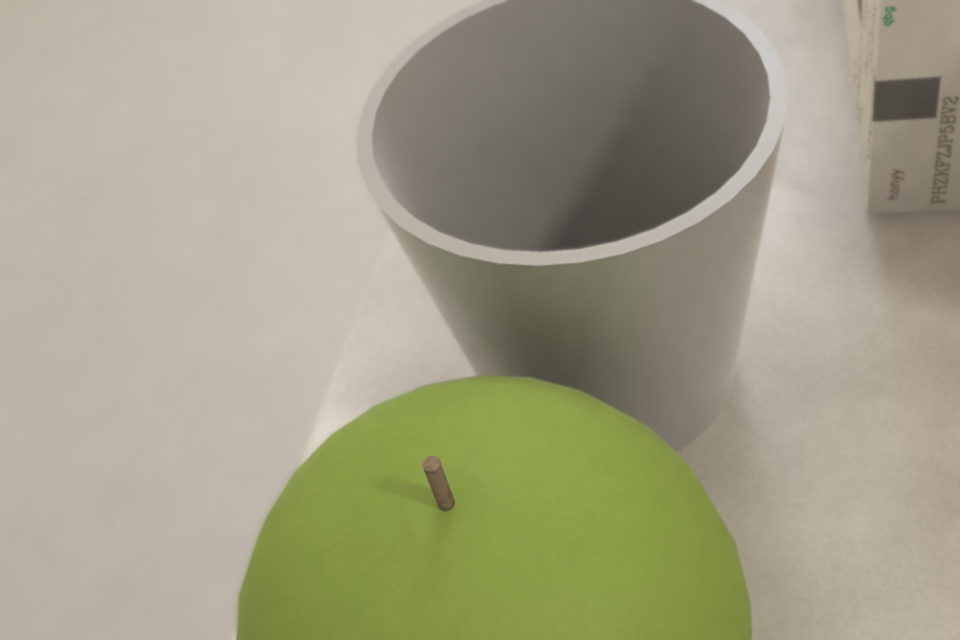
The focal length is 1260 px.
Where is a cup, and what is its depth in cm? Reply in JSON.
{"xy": [583, 171], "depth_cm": 27.8}
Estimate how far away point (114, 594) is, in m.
1.241
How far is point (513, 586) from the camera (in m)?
0.169
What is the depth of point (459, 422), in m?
0.189
